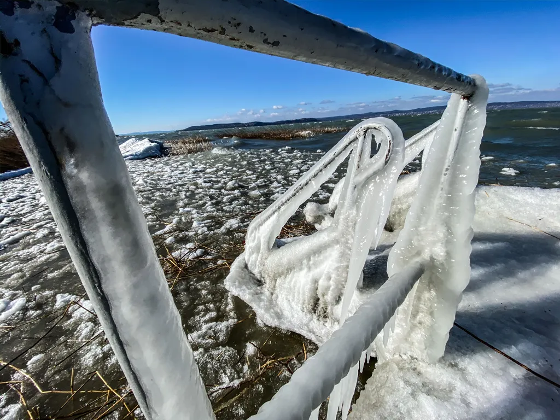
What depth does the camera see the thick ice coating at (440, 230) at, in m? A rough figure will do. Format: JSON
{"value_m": 1.03}
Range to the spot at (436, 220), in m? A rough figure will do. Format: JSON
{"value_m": 1.03}
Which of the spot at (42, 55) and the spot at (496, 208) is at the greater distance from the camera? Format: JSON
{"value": "spot at (496, 208)"}
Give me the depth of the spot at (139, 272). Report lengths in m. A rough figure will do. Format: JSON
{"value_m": 0.85}
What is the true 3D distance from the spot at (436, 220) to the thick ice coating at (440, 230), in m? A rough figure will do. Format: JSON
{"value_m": 0.04}
